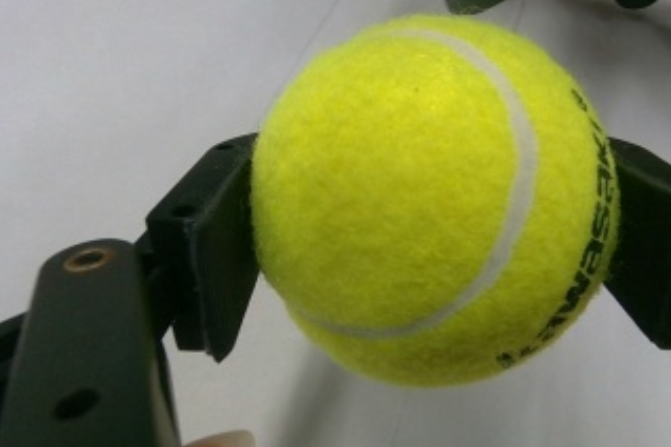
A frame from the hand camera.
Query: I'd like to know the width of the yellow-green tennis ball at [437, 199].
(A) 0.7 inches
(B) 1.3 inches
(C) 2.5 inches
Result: C
